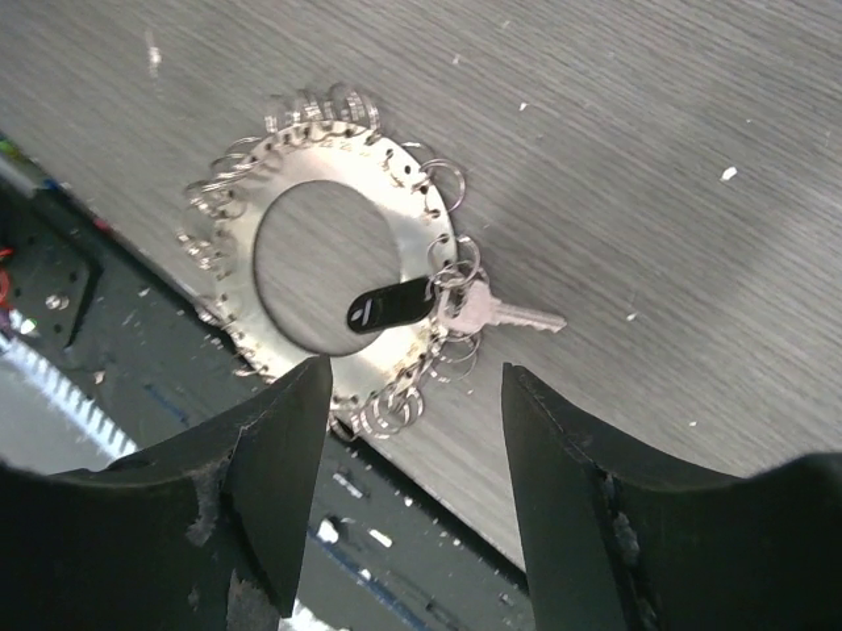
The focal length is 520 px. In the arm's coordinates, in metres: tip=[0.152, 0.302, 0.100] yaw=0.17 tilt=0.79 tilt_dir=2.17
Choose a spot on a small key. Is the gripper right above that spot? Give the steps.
Small key: at (480, 309)
Where the gripper would land: (492, 327)
Offset right in the image ≈ -0.005 m
Offset up in the image ≈ 0.008 m
Image right, in the arm's axes = (cos(yaw), sin(yaw)) = (cos(0.17), sin(0.17)) = (0.986, 0.169)
Image up, in the arm's axes = (-sin(yaw), cos(yaw)) = (-0.169, 0.986)
Move = offset right × image right + offset up × image up = -0.005 × (0.986, 0.169) + 0.008 × (-0.169, 0.986) = (-0.006, 0.007) m
New position = tip + move = (0.152, 0.302) + (-0.006, 0.007) = (0.146, 0.309) m
Length of the move = √((-0.006)² + 0.007²) = 0.009 m
Lined up (within 0.02 m)? 0.009 < 0.02, so yes
